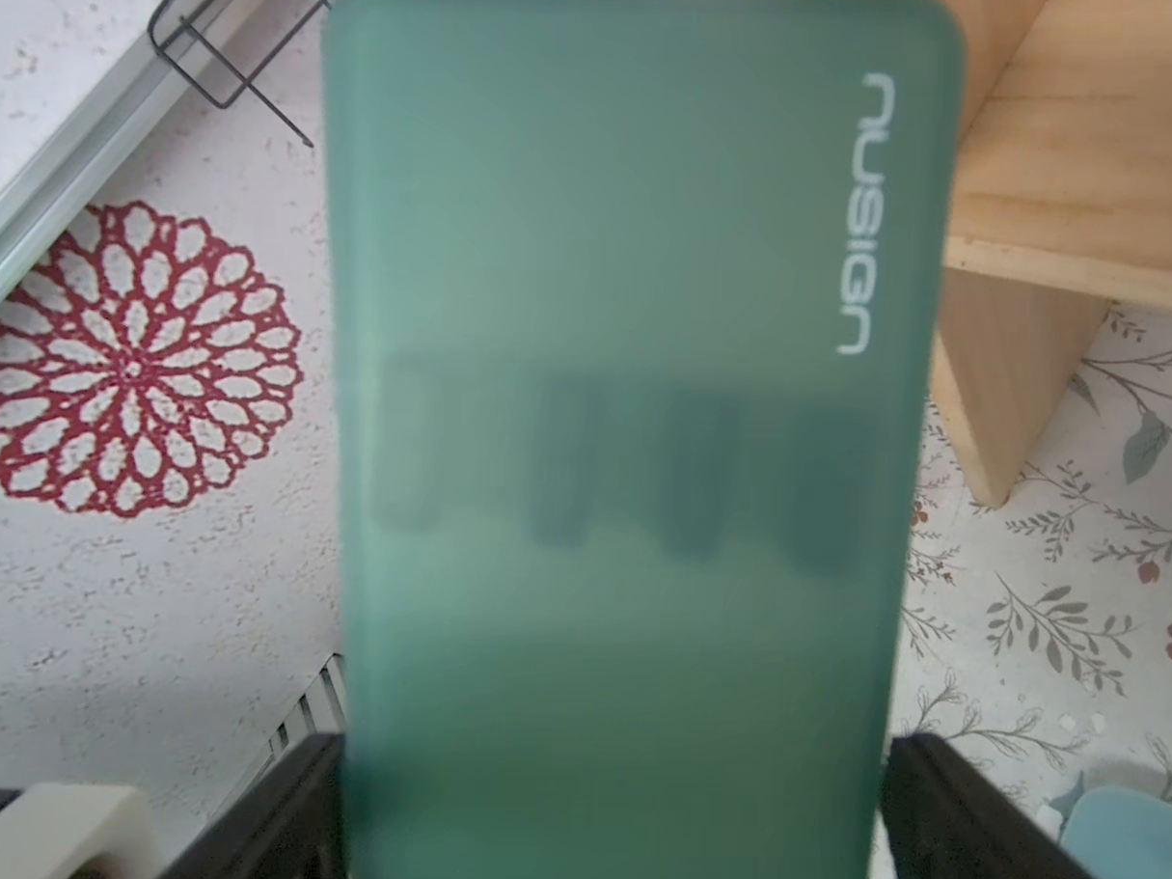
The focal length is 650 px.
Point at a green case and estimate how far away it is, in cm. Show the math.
Position in the image: (639, 181)
Endpoints: (341, 487), (913, 487)
Apparent size = 913 - 341 = 572 px
Real size ~ 7.2 cm
Distance from the camera = focal length * real size / apparent size = 650 * 7.2 / 572 = 8.2 cm
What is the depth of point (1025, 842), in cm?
7.2
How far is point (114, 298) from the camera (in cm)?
42.0
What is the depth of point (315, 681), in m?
0.606
